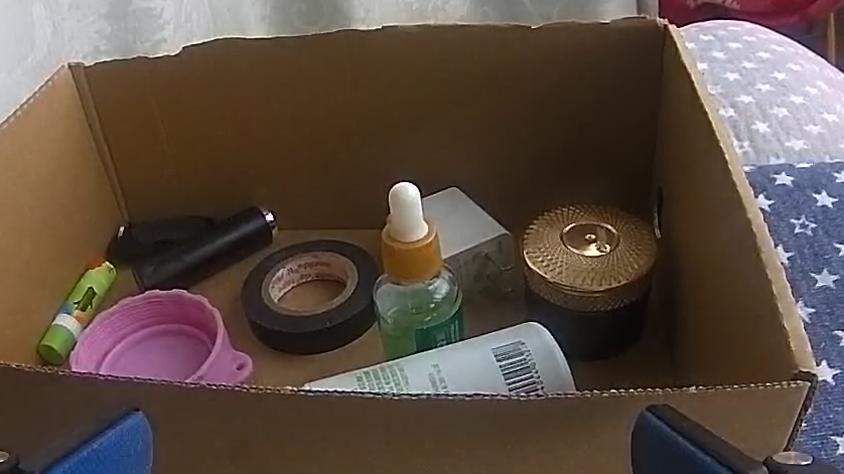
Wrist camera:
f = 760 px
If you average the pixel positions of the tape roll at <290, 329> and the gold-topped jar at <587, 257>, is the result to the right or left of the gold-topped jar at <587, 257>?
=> left
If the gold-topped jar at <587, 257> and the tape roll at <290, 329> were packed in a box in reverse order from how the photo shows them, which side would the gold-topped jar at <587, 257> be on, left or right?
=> left
